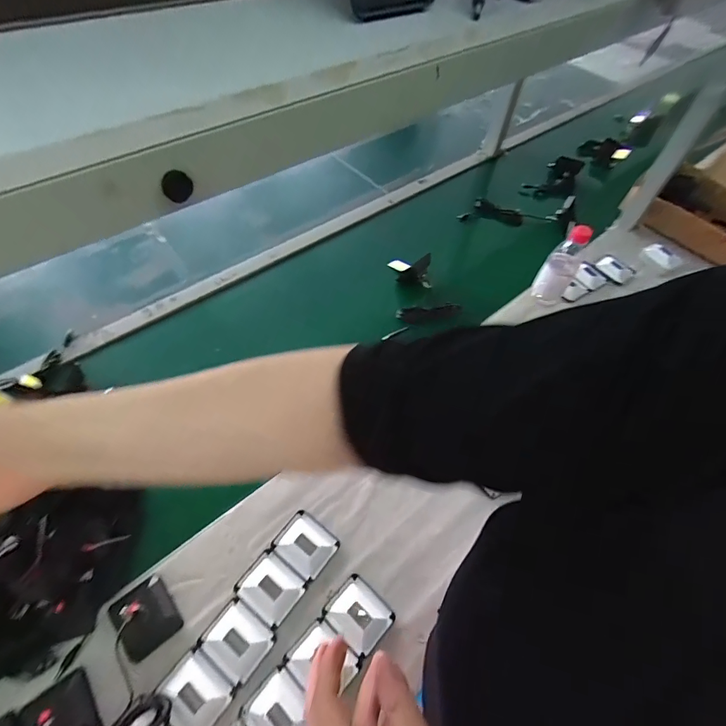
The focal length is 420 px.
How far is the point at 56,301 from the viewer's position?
2.537 ft

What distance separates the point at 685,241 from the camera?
1158 millimetres

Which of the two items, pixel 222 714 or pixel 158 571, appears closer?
pixel 222 714

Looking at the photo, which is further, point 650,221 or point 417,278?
point 650,221

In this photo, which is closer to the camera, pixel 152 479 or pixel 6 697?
pixel 152 479

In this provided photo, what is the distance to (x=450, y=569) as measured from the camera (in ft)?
1.858

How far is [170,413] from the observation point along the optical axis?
10.78 inches

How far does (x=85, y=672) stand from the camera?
0.507 metres

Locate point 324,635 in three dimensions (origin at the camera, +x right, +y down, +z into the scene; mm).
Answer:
(-49, 351, 536)

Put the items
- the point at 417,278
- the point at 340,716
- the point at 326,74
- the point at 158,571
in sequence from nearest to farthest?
the point at 340,716 < the point at 326,74 < the point at 158,571 < the point at 417,278

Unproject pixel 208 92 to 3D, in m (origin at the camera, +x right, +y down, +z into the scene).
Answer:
(-0.154, -0.271, 0.417)

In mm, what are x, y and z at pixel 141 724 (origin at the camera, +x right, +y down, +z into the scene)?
(-249, 406, 468)

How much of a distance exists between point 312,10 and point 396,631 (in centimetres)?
66.9

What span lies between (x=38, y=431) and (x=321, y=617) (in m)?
0.443

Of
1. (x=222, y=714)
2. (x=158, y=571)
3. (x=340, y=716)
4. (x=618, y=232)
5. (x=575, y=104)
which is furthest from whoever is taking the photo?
(x=575, y=104)

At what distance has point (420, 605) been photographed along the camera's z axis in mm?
555

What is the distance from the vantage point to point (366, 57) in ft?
1.102

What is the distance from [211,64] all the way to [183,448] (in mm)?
357

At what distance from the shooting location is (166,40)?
1.224 ft

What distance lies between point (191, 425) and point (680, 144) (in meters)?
1.309

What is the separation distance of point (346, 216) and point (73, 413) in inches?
35.32

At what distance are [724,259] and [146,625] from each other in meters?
1.547

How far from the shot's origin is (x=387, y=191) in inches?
45.85
